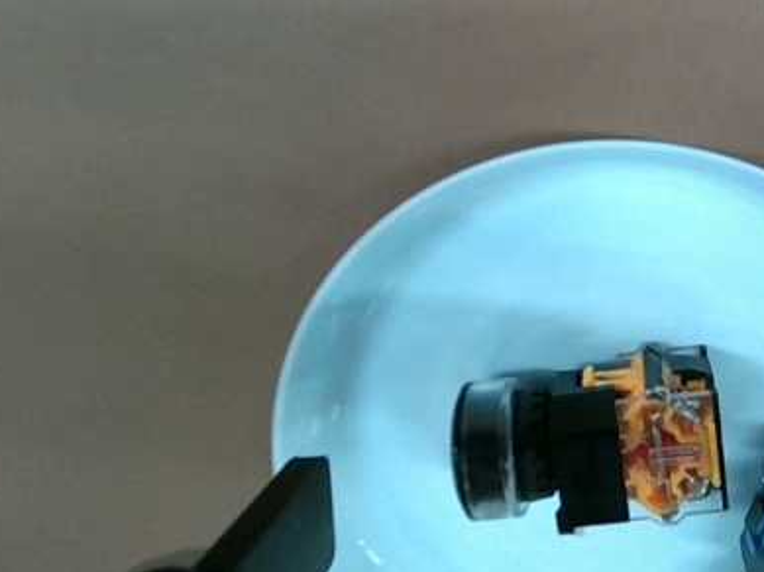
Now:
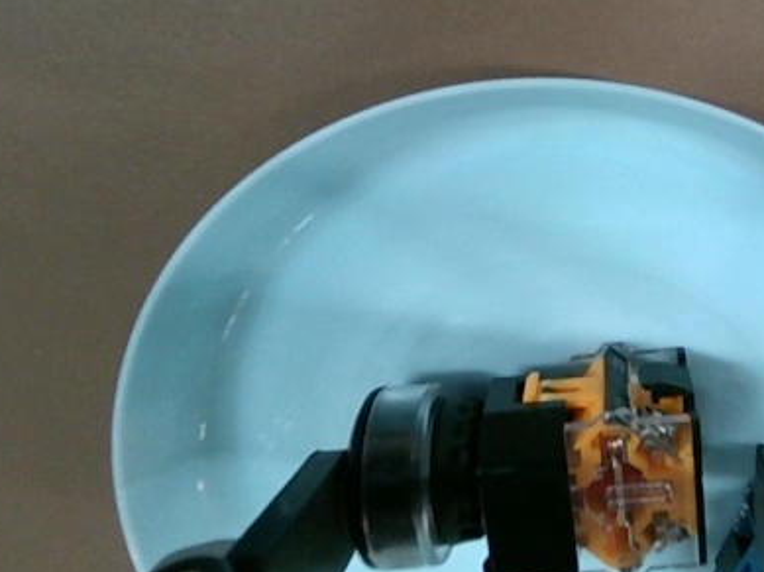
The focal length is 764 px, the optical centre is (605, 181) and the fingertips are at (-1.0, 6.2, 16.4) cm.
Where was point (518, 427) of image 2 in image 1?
[579, 405]
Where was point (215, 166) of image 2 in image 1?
[344, 216]
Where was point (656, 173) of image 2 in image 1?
[681, 208]
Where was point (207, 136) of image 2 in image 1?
[337, 193]
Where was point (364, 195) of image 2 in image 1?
[457, 235]
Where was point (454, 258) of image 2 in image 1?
[525, 279]
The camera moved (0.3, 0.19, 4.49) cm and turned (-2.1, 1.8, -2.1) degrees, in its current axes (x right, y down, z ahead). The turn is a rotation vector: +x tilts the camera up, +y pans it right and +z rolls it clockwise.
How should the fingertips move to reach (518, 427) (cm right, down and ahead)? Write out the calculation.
In image 1: (579, 405)
Lens distortion: small
With the camera's turn undone = (579, 405) rotated by (2.1, -1.8, 2.1) degrees = (548, 374)
Shift in y = 374 - 427 = -53 px
Pixels from centre = 374 - 181 = 193 px
Depth = (focal length × move down - pixels from centre × move ahead) / shift = (764 × 0.19 - 193 × 4.49) / (-53) = (145.16 - 866.57) / (-53) = -721.41 / (-53) = 13.6 cm
Right of the camera = (x - centre x) × depth / focal length = (518 - 605) × 13.6 / 764 = -1.5 cm
Down from the camera = (y - centre y) × depth / focal length = (427 - 181) × 13.6 / 764 = 4.4 cm
Offset = (right, down, depth) - fingertips = (-1.5, 4.4, 13.6) - (-1.0, 6.2, 16.4) = (-0.5, -1.8, -2.8) cm
Between the fingers? no
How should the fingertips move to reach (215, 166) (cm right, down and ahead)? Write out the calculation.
In image 1: (344, 216)
Lens distortion: small
With the camera's turn undone = (344, 216) rotated by (2.1, -1.8, 2.1) degrees = (317, 178)
Shift in x = 317 - 215 = 102 px
Pixels from centre = 317 - 605 = -288 px
Depth = (focal length × move right - pixels from centre × move ahead) / shift = (764 × 0.3 - (-288) × 4.49) / 102 = (229.2 - (-1293.12)) / 102 = 1522.32 / 102 = 14.9 cm
Right of the camera = (x - centre x) × depth / focal length = (215 - 605) × 14.9 / 764 = -7.6 cm
Down from the camera = (y - centre y) × depth / focal length = (166 - 181) × 14.9 / 764 = -0.3 cm
Offset = (right, down, depth) - fingertips = (-7.6, -0.3, 14.9) - (-1.0, 6.2, 16.4) = (-6.6, -6.5, -1.5) cm
Between the fingers? no
